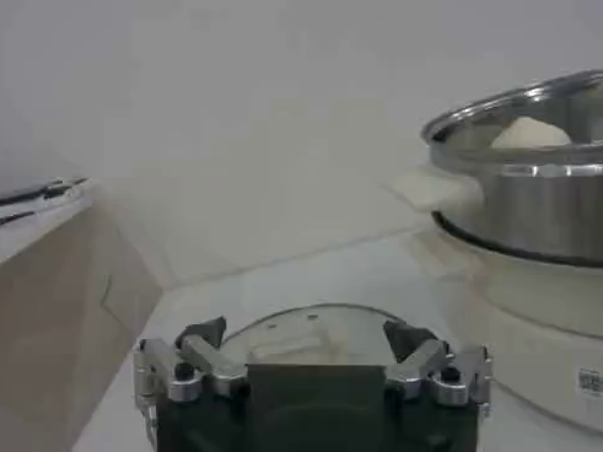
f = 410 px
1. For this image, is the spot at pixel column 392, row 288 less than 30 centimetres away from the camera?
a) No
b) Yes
a
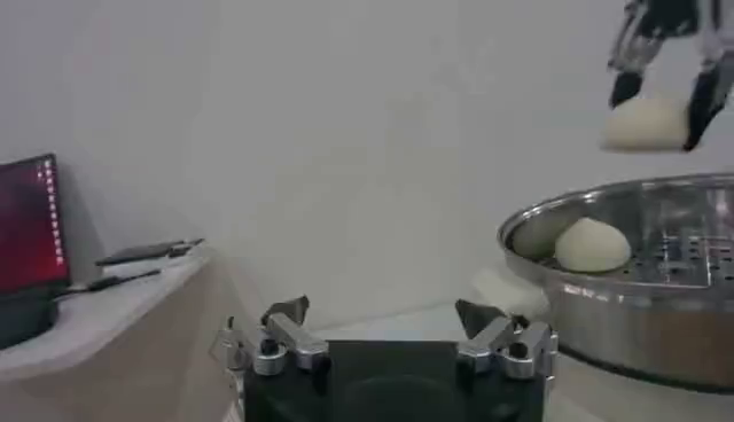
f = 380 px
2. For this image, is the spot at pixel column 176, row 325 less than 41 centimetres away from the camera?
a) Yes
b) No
b
